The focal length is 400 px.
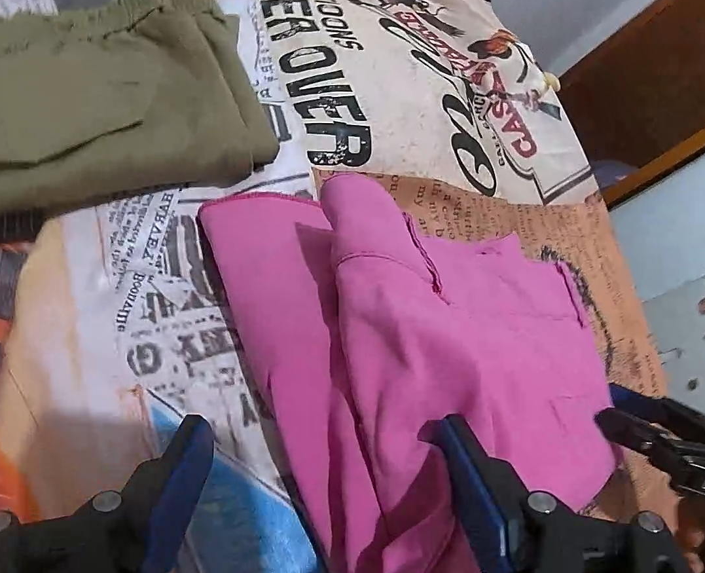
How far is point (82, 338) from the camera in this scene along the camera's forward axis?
142 millimetres

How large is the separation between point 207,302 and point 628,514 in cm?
40.6

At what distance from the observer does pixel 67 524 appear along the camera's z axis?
0.184ft

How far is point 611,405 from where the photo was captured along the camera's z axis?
0.227m

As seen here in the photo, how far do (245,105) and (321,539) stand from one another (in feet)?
0.684

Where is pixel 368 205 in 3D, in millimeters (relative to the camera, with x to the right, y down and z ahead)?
(7, -32, 158)

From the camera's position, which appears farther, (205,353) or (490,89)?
(490,89)

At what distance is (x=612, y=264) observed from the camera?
0.392m

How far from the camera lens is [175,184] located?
7.67 inches

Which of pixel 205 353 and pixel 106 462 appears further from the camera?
pixel 205 353

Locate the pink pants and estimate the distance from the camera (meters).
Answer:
(427,356), 0.121 meters

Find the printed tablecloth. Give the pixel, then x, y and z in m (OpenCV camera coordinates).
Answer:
(113, 304), at (-0.106, 0.006, 0.157)

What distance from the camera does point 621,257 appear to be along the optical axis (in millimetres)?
399

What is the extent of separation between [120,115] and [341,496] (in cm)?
20.8

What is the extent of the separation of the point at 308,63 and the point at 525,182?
0.240 m

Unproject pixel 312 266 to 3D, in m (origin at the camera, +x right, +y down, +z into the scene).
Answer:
(-0.016, -0.008, 0.159)

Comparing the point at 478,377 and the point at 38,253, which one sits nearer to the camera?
the point at 478,377

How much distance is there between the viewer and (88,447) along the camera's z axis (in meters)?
0.113

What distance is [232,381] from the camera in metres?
0.143
